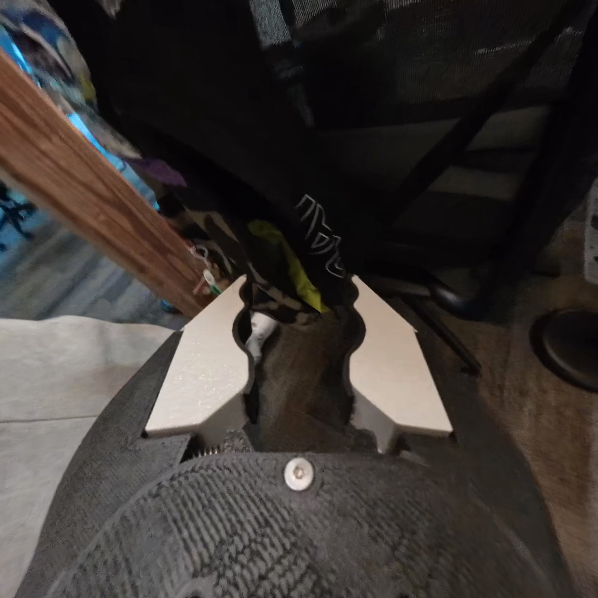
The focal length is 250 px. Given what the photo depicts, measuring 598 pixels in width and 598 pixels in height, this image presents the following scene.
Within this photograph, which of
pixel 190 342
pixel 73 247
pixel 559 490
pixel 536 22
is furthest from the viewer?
pixel 73 247

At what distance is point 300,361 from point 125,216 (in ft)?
2.356

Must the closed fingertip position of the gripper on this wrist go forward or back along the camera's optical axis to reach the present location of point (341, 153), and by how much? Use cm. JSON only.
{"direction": "forward", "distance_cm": 18.0}

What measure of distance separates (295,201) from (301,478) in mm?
195

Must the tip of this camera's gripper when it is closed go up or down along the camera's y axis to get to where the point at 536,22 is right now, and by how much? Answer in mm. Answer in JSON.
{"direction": "up", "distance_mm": 177}

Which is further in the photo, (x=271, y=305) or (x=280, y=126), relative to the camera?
(x=271, y=305)

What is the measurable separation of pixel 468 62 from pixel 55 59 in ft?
0.971

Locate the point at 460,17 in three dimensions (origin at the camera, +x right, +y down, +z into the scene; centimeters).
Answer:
(12.4, -21.7, 19.4)

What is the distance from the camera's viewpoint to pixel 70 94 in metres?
0.159

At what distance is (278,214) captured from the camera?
0.678ft

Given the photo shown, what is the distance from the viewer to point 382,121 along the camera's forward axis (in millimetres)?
282

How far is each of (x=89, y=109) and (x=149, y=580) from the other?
0.773 ft

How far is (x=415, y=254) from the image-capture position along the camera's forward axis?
0.398 metres

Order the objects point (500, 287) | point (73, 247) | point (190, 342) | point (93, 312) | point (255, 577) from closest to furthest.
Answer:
point (255, 577) < point (190, 342) < point (500, 287) < point (93, 312) < point (73, 247)

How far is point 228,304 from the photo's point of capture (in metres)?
0.105

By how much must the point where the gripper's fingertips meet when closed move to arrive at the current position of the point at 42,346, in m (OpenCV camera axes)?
(-0.197, 0.051, 0.040)

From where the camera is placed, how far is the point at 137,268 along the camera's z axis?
796mm

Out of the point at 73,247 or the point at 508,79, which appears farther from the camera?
the point at 73,247

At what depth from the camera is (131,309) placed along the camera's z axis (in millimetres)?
1387

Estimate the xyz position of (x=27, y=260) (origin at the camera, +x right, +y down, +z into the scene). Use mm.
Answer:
(-2324, -327, 2151)

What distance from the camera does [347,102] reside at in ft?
0.937

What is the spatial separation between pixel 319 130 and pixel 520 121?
8.20 inches

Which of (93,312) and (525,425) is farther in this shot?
(93,312)

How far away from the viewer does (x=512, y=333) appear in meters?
0.771

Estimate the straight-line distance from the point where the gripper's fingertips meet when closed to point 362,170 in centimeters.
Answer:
25.2

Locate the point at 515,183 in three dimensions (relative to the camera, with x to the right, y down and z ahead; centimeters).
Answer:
(22.5, -12.0, 26.1)

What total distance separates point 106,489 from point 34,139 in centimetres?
82.0
